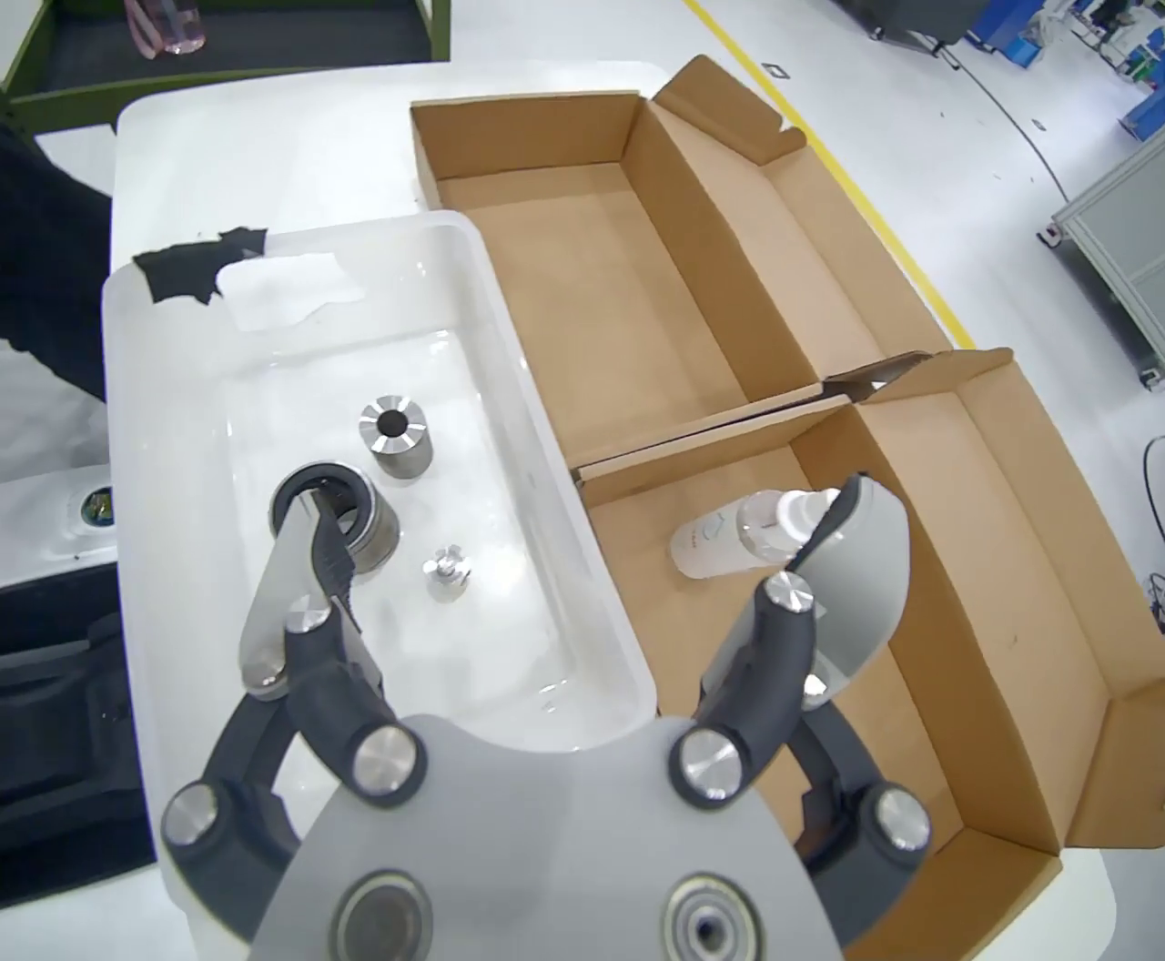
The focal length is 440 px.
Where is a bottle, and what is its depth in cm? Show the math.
Pixel: (762, 529)
Edges: (749, 495), (761, 566)
Size in pixels = √((761 - 749)² + (566 - 495)²) = 72 px
Physical size ≈ 3.8 cm
Depth = focal length × physical size / size in pixels = 440 × 3.8 / 72 = 23.2 cm
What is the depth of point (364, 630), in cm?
26.1
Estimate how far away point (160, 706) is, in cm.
16.2
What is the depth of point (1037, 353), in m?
1.514
